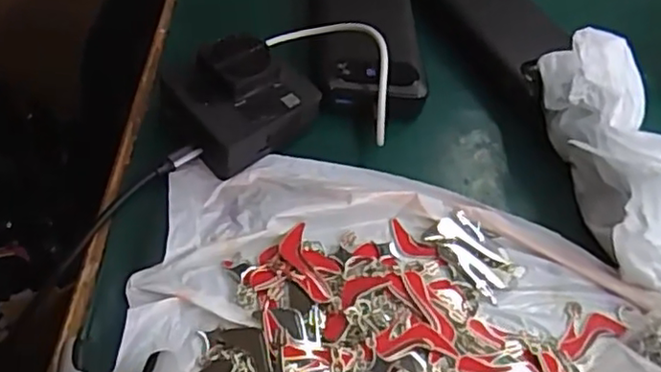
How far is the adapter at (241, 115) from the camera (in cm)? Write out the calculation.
Opposite edges: (203, 161), (314, 85)
Real span ≈ 8.4 cm
Span in pixels = √((314 - 203)² + (161 - 85)²) = 135 px
Focal length ≈ 630 px
Distance = focal length · real span / span in pixels = 630 · 8.4 / 135 = 39.2 cm
